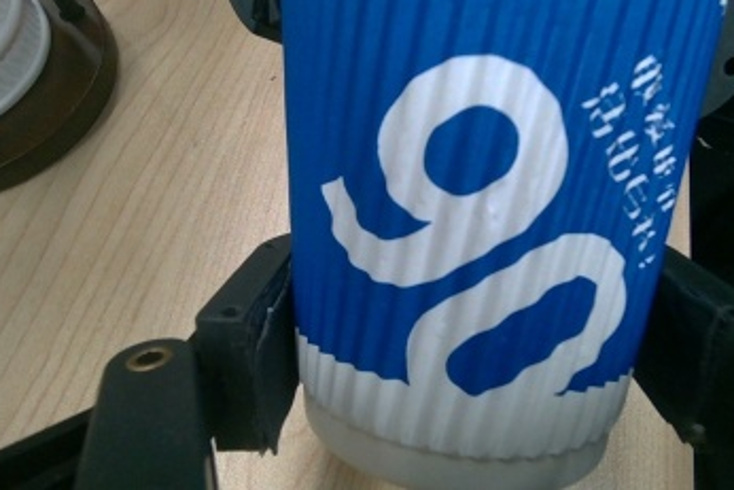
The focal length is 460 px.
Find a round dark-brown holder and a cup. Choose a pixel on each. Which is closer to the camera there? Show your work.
Round dark-brown holder: at (30, 136), depth ≈ 15.2 cm
Cup: at (493, 100), depth ≈ 5.0 cm
Compare the depths: 5.0 < 15.2
Closer: cup
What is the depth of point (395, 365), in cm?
6.2
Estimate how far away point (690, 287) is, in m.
0.072
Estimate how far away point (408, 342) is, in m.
0.061
